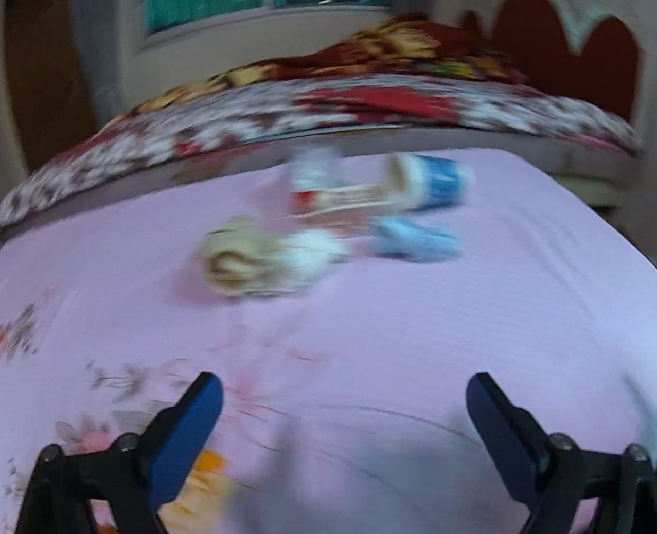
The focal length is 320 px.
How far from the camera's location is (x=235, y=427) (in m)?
0.164

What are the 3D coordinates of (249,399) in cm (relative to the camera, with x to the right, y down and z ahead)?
(-5.0, 8.2, 17.9)

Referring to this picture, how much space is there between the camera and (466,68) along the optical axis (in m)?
1.079

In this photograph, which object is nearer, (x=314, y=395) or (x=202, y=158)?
(x=314, y=395)

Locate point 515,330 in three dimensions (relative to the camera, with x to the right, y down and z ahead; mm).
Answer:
(138, 45, 200)

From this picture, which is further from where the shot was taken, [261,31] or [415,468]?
[261,31]

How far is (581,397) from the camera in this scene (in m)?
0.146

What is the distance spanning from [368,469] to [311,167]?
0.993 ft

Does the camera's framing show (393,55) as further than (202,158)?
Yes

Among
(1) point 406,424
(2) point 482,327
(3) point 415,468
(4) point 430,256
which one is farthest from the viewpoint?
(4) point 430,256

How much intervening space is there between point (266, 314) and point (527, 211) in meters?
0.326

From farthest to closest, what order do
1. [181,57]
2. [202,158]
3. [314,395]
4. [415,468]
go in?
[181,57]
[202,158]
[314,395]
[415,468]

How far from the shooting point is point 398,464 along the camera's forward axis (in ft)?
0.460

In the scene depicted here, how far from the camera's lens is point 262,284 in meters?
0.236

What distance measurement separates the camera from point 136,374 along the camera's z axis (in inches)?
7.66

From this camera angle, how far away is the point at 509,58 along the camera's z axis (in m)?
1.097

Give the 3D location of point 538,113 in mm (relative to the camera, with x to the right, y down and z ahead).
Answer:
(486, -372, 555)

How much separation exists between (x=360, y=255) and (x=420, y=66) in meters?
1.291

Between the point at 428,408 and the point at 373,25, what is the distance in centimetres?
190.3

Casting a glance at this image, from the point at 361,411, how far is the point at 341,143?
46.8cm

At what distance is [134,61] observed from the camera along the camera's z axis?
137.9cm

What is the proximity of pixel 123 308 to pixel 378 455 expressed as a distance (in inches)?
10.01

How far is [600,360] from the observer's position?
0.163 m
